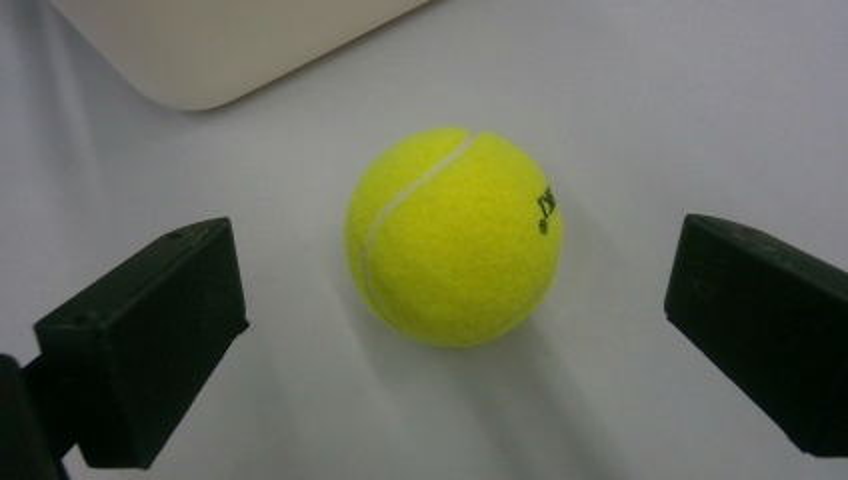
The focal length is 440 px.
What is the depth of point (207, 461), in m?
0.146
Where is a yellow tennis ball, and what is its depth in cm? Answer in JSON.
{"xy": [455, 235], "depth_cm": 10.8}
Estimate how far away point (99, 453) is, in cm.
6.0
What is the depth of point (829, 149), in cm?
17.9
